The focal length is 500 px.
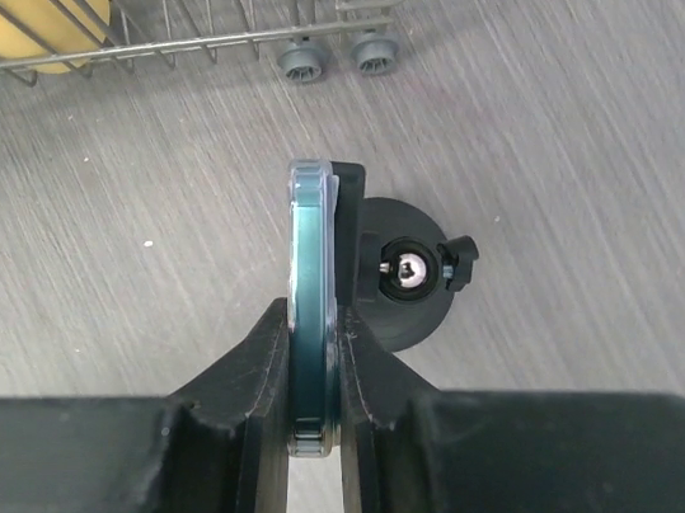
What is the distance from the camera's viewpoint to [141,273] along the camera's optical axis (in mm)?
367

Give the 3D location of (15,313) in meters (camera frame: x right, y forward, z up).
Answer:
(-0.247, 0.364, -0.043)

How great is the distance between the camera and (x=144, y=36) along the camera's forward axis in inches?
14.03

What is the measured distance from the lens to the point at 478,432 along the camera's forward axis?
3.3 centimetres

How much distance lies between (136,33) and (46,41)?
0.103 metres

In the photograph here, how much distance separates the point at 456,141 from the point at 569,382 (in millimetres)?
197

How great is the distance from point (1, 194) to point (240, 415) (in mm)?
392

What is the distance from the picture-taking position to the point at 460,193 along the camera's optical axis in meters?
0.373

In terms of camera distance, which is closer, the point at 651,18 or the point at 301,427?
the point at 301,427

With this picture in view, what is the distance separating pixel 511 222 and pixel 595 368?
124 millimetres

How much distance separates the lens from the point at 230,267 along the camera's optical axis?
36.8cm

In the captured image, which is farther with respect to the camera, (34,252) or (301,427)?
(34,252)

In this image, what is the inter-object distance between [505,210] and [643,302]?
0.405ft

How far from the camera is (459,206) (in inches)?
14.67

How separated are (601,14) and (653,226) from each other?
164 millimetres

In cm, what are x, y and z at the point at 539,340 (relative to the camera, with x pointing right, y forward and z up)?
(14.5, 37.2, -6.2)

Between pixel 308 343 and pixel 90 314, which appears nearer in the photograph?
pixel 308 343

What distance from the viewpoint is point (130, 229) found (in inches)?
14.45

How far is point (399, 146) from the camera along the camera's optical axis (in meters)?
0.373

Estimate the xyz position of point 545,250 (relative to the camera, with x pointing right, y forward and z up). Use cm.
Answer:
(15.0, 37.4, 0.4)

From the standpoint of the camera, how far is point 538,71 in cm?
37.6
